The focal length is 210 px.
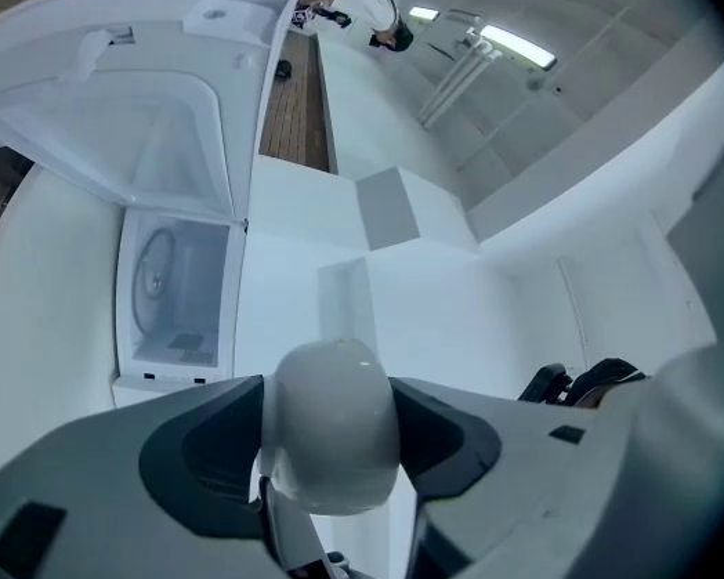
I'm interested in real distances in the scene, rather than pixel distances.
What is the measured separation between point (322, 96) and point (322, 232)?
1.54 meters

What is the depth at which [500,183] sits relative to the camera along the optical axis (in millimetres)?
1733

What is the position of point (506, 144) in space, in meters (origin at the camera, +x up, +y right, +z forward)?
(1.367, 1.471, 1.604)

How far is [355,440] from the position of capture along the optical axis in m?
0.08

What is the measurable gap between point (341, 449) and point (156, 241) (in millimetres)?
501

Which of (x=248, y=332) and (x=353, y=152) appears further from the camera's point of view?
(x=353, y=152)

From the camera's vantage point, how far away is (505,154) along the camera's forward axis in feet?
5.38

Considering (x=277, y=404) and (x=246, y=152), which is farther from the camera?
(x=246, y=152)

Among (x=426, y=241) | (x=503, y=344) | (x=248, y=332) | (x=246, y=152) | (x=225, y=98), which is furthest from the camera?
(x=503, y=344)

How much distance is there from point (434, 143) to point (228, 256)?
257.6 centimetres

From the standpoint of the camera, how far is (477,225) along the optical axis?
1050mm

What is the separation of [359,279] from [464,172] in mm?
2049

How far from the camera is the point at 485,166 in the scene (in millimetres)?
1820

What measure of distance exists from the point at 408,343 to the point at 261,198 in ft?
2.45

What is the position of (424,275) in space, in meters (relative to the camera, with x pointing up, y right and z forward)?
(0.063, 0.298, 0.981)

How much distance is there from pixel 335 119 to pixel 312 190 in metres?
0.85

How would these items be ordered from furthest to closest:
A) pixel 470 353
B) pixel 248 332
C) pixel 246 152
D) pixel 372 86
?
pixel 372 86 → pixel 470 353 → pixel 248 332 → pixel 246 152

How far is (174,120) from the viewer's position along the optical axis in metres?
0.07

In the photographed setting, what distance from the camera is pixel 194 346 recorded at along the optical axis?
323 mm

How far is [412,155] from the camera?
1530 millimetres

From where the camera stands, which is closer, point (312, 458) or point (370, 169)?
point (312, 458)

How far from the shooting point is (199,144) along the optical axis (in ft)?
0.31

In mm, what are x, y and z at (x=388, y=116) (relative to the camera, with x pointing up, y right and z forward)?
(1653, 316, 1648)
